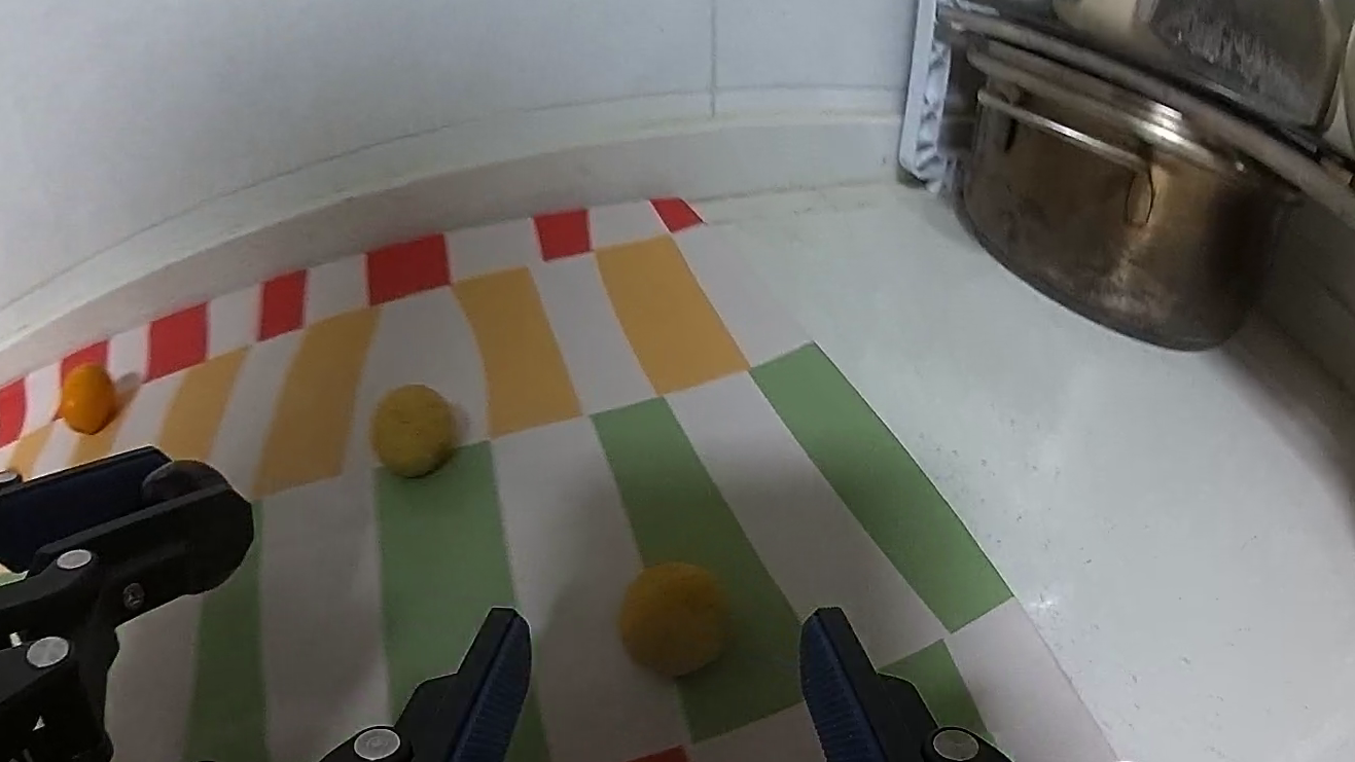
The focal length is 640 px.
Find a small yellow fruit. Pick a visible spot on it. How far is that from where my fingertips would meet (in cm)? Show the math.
Where the fingertips would meet: at (669, 628), depth ≈ 12.9 cm
Small yellow fruit: at (674, 617), depth ≈ 13.7 cm
Ahead = object depth − fingertip depth = 13.7 − 12.9 = 0.8 cm
Right of the fingertips ≈ 0.1 cm
Down from the fingertips ≈ 0.0 cm
Straight-line distance = √(ahead² + right² + down²) = √(0.8² + 0.1² + 0.0²) = 0.8 cm
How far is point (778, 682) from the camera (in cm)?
14.4
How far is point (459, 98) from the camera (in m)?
0.270
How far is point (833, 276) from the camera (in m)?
0.277
